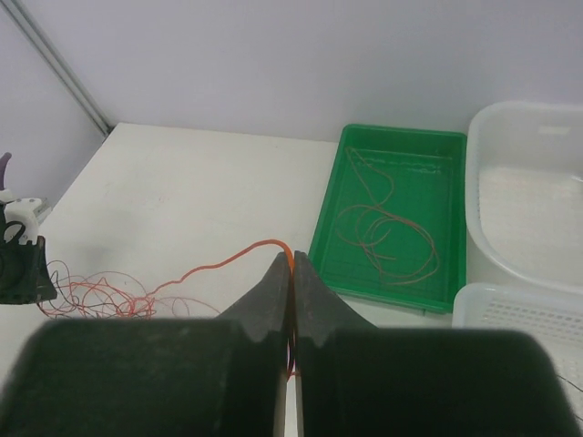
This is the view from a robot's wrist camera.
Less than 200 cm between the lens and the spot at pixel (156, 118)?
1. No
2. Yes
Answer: 2.
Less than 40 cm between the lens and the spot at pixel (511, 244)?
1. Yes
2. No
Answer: 2.
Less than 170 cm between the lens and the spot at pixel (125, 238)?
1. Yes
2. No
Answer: 1.
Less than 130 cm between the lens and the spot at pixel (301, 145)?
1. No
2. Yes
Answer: 2.
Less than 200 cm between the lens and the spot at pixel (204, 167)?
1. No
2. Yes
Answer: 2.
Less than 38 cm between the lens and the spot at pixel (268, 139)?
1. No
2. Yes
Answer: 1.
